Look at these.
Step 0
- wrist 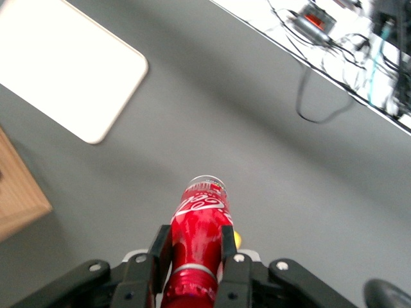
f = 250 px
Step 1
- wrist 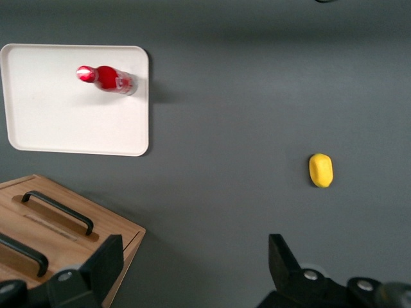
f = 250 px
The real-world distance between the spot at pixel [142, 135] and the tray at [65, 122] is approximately 21 centimeters.
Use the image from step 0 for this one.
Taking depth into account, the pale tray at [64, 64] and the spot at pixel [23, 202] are 36 centimeters apart.
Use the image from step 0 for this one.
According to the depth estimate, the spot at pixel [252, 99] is 63 centimeters from the camera.
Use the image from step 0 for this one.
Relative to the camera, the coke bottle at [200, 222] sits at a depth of 15 centimeters.
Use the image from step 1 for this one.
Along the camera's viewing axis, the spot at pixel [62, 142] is 64 centimeters out.
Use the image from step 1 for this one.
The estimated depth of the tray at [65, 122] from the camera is 64 centimeters.
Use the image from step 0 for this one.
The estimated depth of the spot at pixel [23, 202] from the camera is 58 centimeters.
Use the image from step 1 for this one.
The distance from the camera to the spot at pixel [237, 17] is 56 centimeters.
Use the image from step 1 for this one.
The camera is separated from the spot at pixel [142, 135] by 62 centimeters.
